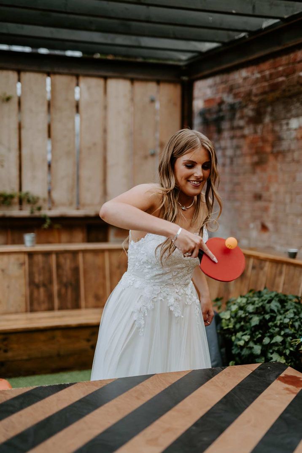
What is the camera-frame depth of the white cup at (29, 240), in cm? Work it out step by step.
Edges: (29, 232), (29, 247)
True size across the view: about 15.0 cm
Size in pixels = 247 - 232 = 15 px
Focal length: about 440 px
Distance = focal length * true size / size in pixels = 440 * 15.0 / 15 = 440.0 cm
